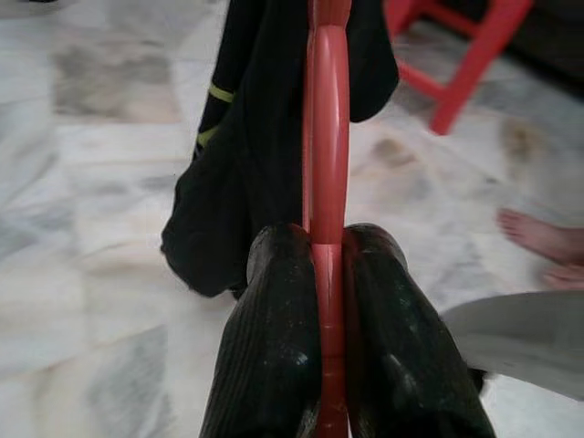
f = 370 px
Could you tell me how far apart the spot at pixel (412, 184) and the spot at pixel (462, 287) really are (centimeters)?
28.0 centimeters

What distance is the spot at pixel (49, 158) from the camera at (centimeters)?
83.3 centimeters

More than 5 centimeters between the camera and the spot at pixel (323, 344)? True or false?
True

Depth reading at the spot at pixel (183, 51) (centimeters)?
99.7 centimeters

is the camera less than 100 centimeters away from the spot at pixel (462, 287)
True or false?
True

